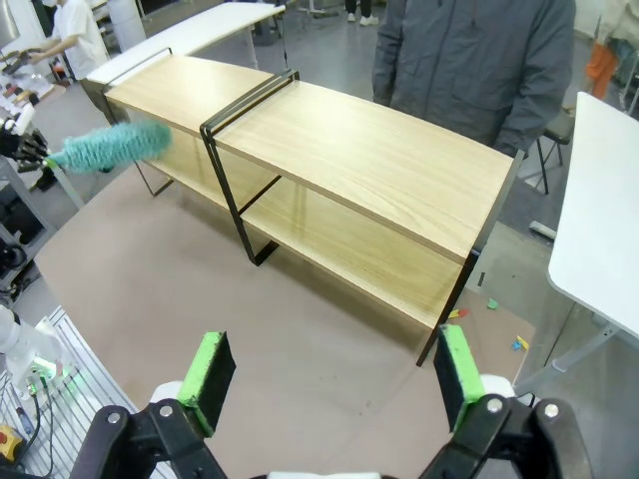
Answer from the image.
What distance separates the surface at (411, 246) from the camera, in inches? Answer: 23.1 in
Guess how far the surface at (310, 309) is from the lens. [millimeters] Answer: 707 mm
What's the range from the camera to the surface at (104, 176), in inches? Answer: 96.7 in
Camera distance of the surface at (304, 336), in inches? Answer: 26.6 in
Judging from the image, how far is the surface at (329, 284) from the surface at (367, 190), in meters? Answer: 0.349 m
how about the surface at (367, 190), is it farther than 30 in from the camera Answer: No
